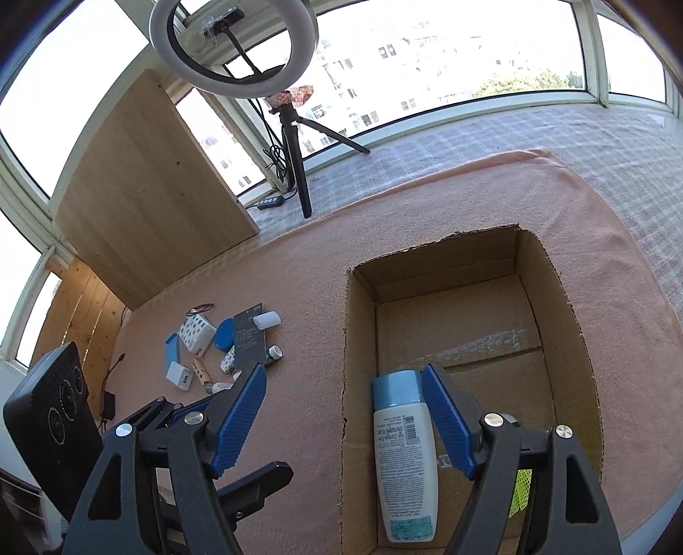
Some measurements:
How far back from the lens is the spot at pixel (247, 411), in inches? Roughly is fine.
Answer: about 3 in
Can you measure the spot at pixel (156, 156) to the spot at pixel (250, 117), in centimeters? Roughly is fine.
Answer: about 19 cm
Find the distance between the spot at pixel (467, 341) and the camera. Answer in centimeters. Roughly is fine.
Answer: about 21 cm
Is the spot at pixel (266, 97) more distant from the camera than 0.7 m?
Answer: no
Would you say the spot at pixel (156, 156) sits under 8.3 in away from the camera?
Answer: no
